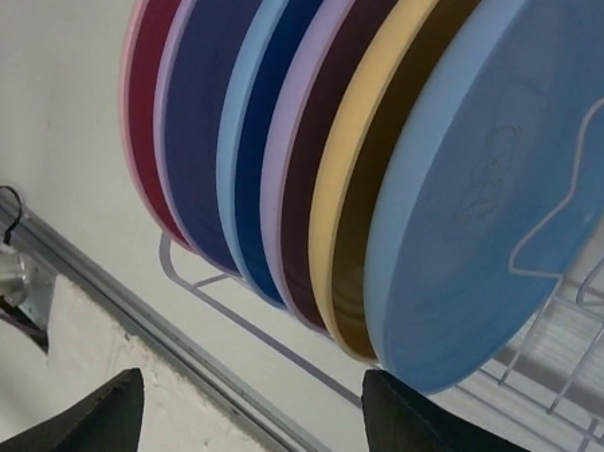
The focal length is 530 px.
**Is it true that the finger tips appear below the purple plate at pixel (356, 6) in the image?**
yep

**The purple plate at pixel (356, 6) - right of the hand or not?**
yep

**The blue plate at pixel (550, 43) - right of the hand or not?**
yep

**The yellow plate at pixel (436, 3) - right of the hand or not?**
yep

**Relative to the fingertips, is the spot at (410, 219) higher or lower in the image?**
higher

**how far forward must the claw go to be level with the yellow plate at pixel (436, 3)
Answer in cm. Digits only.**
8.4

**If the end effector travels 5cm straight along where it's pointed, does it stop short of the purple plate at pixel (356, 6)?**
yep

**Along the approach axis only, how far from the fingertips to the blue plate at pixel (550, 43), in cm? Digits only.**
8.6

